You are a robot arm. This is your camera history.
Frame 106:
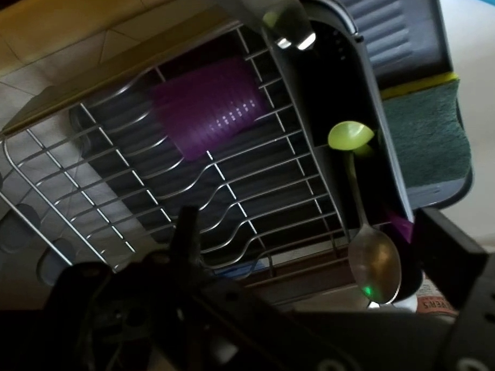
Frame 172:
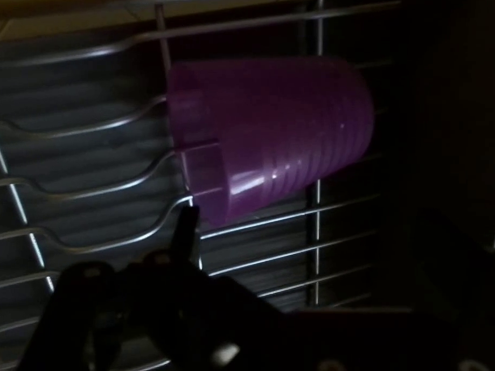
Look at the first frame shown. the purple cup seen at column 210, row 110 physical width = 8.7 cm.
